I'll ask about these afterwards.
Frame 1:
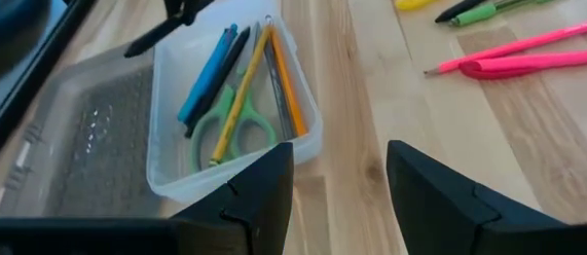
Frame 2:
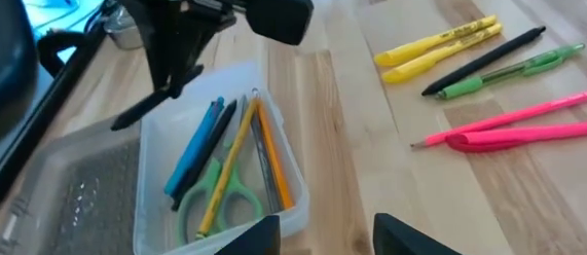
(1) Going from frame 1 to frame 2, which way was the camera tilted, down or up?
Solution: up
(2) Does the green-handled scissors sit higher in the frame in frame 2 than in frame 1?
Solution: no
